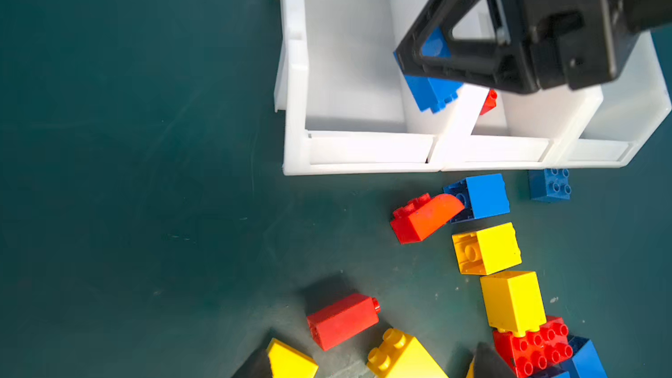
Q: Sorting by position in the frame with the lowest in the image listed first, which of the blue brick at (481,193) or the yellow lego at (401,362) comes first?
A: the yellow lego
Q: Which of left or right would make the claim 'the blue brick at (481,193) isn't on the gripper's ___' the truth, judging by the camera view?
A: left
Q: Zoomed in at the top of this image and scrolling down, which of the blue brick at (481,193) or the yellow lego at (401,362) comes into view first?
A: the blue brick
